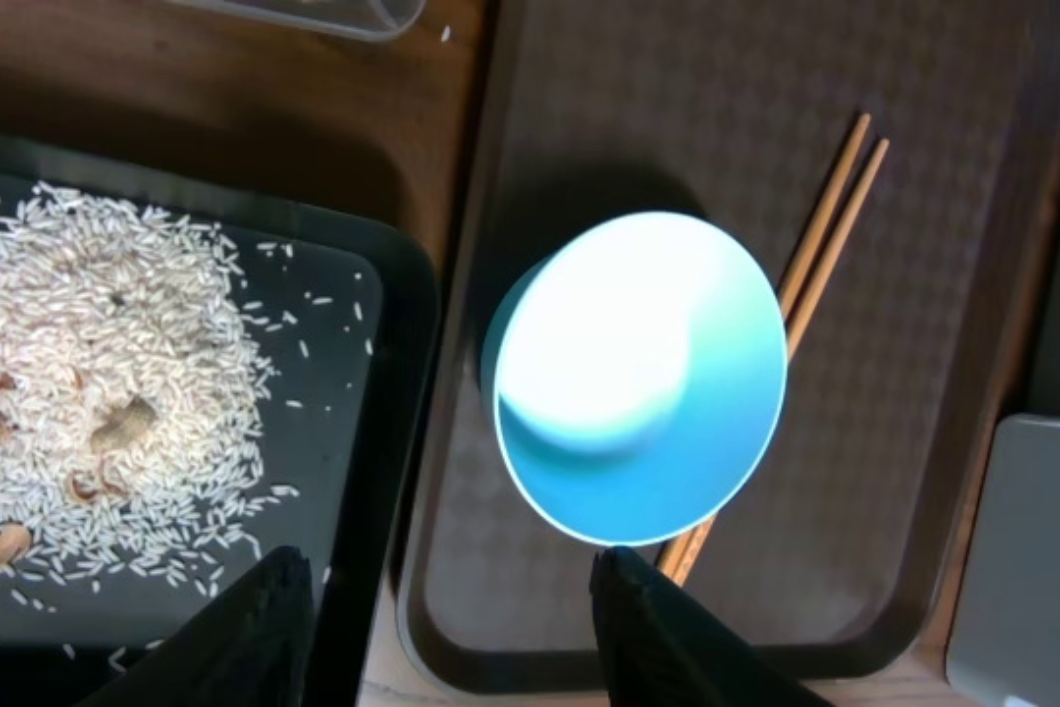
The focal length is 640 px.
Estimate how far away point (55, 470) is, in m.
0.210
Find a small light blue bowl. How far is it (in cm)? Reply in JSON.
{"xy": [633, 370], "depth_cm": 26.8}
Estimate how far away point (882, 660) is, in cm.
33.6
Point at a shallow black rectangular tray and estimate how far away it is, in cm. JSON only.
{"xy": [336, 444], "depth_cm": 24.1}
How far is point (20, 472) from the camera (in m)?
0.207
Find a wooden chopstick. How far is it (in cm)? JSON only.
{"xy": [799, 303], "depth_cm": 29.6}
